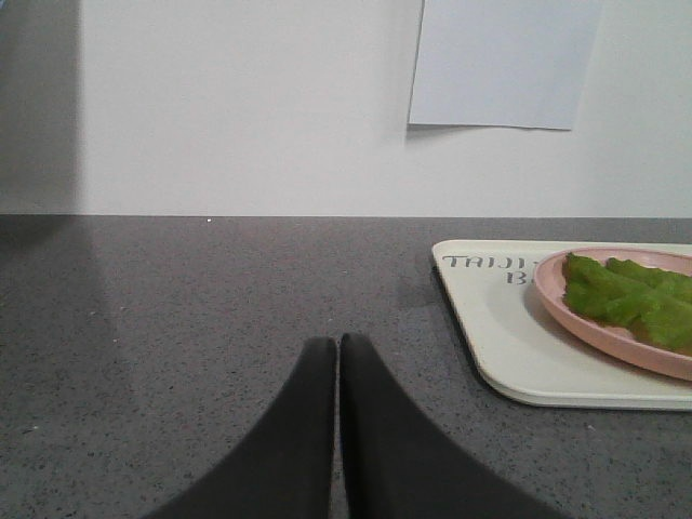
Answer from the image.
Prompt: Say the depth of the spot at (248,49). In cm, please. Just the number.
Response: 60.5

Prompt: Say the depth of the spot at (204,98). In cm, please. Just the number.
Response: 62.1

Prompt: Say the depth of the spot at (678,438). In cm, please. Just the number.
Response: 29.1

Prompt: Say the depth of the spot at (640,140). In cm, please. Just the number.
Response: 65.5

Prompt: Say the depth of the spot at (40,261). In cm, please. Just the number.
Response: 51.3

